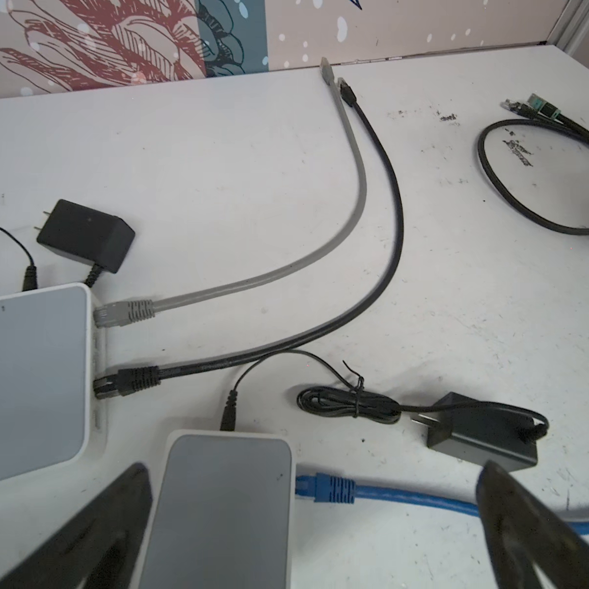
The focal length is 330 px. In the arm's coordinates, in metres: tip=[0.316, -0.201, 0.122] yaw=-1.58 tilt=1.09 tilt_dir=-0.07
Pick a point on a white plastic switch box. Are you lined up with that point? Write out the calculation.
White plastic switch box: at (219, 509)
Going straight down, the gripper lands at: (289, 505)
Gap right in the image ≈ -0.034 m
Gap up in the image ≈ -0.001 m
Image right, in the arm's axes = (cos(yaw), sin(yaw)) = (cos(-1.58), sin(-1.58)) = (-0.009, -1.000)
Image up, in the arm's axes = (-sin(yaw), cos(yaw)) = (1.000, -0.009)
Move = gap right × image right + gap up × image up = -0.034 × (-0.009, -1.000) + (-0.001) × (1.000, -0.009) = (-0.001, 0.034) m
Goal = tip + move = (0.316, -0.201) + (-0.001, 0.034) = (0.315, -0.167) m
Distance to move = √((-0.001)² + 0.034²) = 0.034 m
Lined up (within 0.02 m)? 0.034 ≥ 0.02, so no
